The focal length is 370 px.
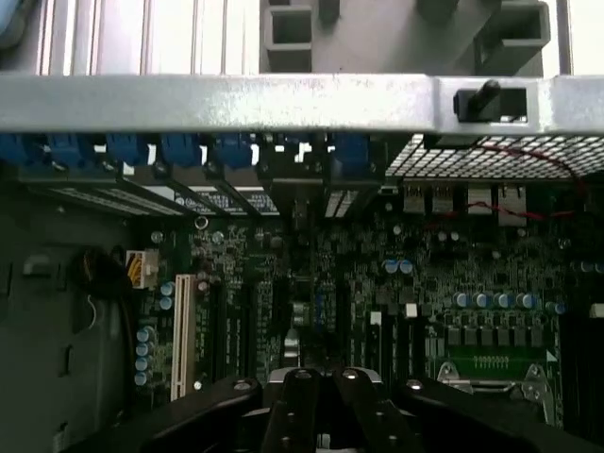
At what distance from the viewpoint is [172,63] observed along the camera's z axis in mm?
287

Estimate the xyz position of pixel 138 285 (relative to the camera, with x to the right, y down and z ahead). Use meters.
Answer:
(-0.099, 0.033, 0.226)

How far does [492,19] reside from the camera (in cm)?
24.6

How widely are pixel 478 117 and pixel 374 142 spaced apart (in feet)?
0.144

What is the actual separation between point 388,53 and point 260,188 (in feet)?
0.584

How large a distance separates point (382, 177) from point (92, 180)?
4.48 inches

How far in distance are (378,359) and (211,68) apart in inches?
9.58

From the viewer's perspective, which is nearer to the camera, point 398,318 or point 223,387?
point 223,387

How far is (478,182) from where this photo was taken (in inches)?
8.57

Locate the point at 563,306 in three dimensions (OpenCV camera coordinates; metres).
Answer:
(0.168, 0.048, 0.234)

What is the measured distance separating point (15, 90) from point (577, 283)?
0.303 meters

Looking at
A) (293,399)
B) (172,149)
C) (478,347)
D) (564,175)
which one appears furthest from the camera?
(478,347)

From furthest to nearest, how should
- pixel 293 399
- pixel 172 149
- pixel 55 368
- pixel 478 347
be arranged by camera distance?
pixel 478 347 > pixel 55 368 > pixel 172 149 > pixel 293 399

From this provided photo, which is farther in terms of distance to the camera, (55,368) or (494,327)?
(494,327)

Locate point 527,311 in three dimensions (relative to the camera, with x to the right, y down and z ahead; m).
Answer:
(0.146, 0.053, 0.238)

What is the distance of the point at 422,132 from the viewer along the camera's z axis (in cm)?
10.1

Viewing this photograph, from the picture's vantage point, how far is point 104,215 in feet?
0.720

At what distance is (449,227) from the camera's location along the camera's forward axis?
0.798 ft

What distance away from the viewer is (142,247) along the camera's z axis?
25.2cm

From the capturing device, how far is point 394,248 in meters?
0.246

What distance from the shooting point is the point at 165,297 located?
0.791ft

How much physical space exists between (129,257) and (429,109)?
0.196 m

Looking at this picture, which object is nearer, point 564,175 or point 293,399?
point 293,399
